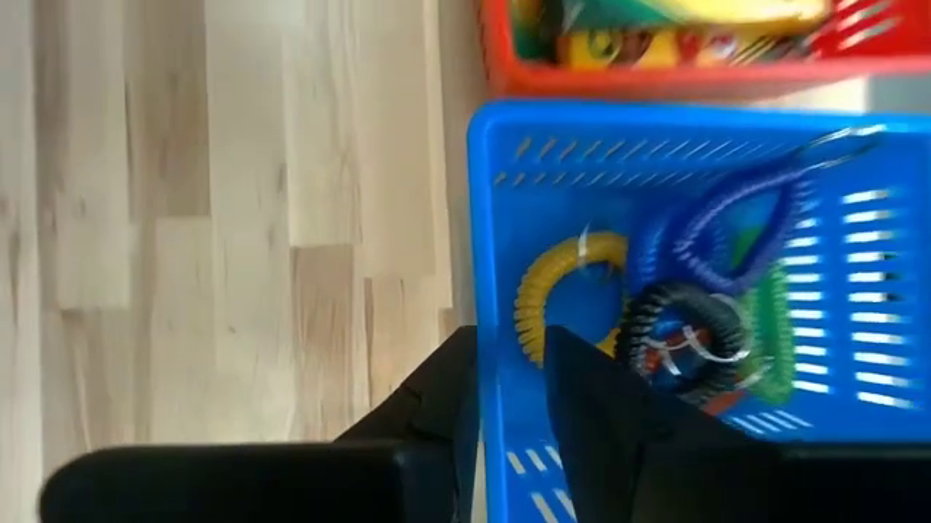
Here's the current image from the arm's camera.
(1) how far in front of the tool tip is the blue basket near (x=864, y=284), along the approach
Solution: Roughly 6.0 centimetres.
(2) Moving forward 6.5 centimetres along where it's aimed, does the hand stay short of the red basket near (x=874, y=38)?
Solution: yes
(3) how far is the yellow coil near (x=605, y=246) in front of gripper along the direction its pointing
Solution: Something like 6.5 centimetres.
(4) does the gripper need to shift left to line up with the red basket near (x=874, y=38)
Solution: no
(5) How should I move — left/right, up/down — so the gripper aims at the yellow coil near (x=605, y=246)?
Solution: Correction is 3.5 centimetres right and 0.3 centimetres up.
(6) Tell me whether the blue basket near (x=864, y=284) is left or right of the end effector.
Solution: The answer is right.
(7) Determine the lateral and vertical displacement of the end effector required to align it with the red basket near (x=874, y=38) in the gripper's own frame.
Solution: Shift 12.5 centimetres right and 7.2 centimetres up.
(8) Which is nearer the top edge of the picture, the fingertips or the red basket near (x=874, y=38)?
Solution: The red basket near (x=874, y=38) is nearer the top of the picture than the fingertips.
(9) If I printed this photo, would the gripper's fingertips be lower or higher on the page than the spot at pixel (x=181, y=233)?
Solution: In the photo, the gripper's fingertips appear lower than the spot at pixel (x=181, y=233).
